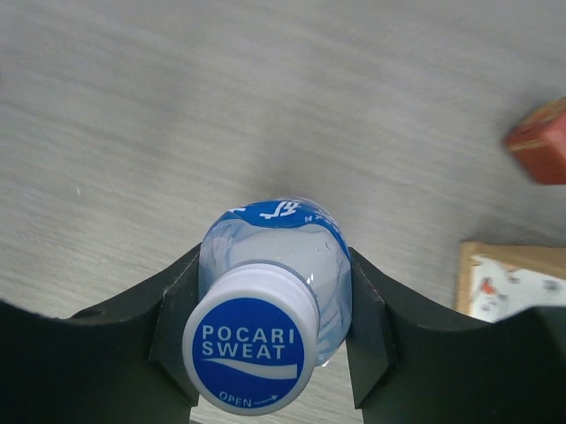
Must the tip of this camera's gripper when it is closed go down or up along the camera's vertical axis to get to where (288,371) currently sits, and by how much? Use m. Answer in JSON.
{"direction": "down", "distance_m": 0.021}

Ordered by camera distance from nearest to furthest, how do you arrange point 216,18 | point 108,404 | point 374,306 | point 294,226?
point 108,404, point 374,306, point 294,226, point 216,18

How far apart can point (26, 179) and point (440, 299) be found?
0.407m

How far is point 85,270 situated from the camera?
322mm

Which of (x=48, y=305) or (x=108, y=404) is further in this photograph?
(x=48, y=305)

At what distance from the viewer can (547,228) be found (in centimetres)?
33.2

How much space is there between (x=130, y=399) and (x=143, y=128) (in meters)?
0.291

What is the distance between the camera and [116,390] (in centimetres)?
6.4

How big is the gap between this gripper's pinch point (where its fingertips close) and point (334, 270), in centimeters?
3.9

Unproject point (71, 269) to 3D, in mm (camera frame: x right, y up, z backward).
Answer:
(-200, -55, -322)

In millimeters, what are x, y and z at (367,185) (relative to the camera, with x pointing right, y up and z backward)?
(78, 25, -326)

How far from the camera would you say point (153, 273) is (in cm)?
32.4

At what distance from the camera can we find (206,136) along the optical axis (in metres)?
0.320

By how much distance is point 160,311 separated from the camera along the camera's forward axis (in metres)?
0.081

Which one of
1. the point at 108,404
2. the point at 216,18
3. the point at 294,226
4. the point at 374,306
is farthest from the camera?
the point at 216,18

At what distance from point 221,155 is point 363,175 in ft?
0.440

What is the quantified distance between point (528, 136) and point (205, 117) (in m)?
0.284

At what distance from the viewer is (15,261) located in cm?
32.0

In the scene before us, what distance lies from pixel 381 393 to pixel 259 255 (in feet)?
0.165

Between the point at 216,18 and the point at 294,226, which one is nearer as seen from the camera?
the point at 294,226

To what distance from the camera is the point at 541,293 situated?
0.292 metres

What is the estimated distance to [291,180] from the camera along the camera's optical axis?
1.062 ft

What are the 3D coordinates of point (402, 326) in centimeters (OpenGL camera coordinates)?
(2.4, -2.3, -7.0)

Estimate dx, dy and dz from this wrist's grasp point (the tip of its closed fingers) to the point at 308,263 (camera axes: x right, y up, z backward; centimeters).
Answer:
(1.0, 0.2, 4.0)

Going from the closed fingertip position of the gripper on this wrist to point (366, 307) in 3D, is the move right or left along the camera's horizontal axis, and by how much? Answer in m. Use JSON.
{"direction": "right", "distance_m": 0.026}

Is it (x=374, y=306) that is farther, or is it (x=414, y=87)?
(x=414, y=87)

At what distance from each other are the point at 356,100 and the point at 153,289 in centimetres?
28.1
